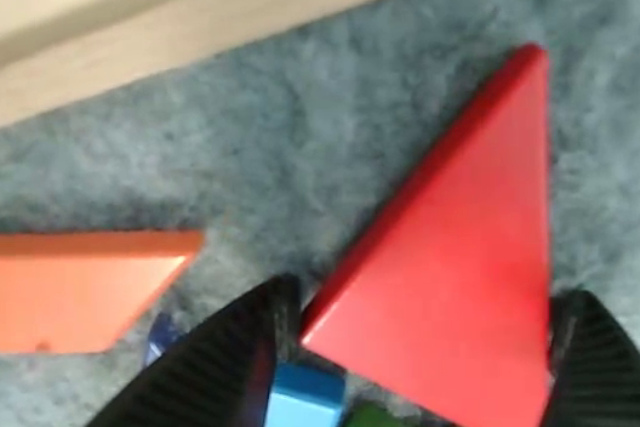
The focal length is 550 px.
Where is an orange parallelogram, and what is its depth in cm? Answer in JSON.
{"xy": [61, 290], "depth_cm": 10.9}
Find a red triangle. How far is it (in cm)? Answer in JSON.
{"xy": [460, 246], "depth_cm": 9.8}
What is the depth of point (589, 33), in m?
0.091
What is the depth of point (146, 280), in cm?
10.7
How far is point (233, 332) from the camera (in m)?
0.099
